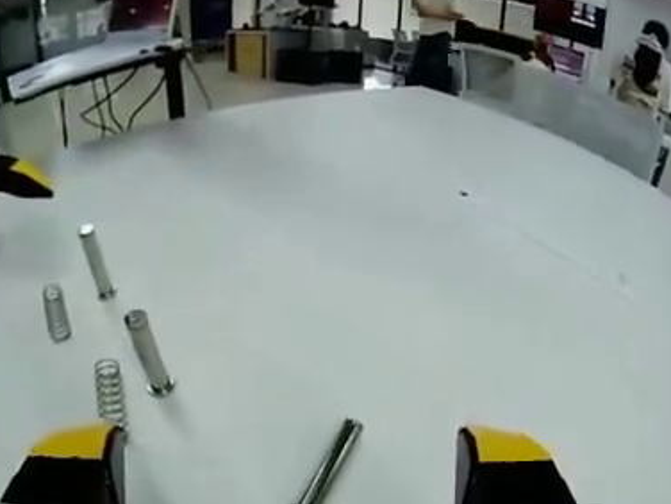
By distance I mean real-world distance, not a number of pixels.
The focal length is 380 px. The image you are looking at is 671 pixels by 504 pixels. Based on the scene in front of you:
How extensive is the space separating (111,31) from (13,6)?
5.617 meters

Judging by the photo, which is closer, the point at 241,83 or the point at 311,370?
the point at 311,370

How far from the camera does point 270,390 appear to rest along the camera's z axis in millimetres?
198

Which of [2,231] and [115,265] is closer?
[115,265]

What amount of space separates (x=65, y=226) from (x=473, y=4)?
5.437 metres

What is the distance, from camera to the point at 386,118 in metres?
0.691

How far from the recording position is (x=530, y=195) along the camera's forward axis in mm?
470

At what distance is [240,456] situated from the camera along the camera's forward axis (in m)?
0.162

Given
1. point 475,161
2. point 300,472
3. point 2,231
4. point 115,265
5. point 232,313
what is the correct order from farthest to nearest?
point 475,161 → point 2,231 → point 115,265 → point 232,313 → point 300,472

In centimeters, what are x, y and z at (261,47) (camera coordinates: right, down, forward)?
(-94.2, -289.8, 472.7)

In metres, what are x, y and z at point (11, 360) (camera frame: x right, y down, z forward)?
(-0.213, 0.072, 0.176)

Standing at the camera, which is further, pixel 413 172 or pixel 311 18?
pixel 311 18

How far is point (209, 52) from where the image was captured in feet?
16.805

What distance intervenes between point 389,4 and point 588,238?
18.995 feet

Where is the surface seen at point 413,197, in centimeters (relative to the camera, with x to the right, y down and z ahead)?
(8.8, -6.1, 41.5)

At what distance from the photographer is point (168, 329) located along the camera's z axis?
224 mm

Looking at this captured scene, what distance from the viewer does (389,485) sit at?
0.517 ft

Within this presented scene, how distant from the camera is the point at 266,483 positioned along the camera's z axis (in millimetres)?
152

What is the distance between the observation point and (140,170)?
0.428m

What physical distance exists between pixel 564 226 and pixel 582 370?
24.2 cm

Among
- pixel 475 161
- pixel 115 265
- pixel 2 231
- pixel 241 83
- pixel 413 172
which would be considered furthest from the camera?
pixel 241 83

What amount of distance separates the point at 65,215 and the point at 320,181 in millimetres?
289

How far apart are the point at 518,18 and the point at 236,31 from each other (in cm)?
393.6
